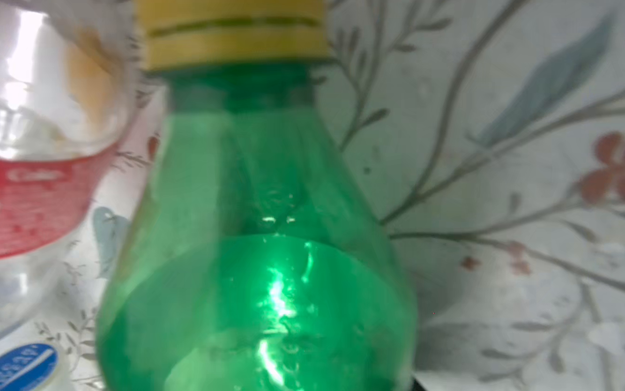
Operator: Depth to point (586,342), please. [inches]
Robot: 3.5 inches
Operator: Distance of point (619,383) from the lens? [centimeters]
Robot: 9.0 centimeters
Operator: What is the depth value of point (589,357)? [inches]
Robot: 3.5 inches
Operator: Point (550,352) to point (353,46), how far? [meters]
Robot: 0.088 meters
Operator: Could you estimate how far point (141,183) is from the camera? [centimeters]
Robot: 10.2 centimeters
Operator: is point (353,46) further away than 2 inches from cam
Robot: yes
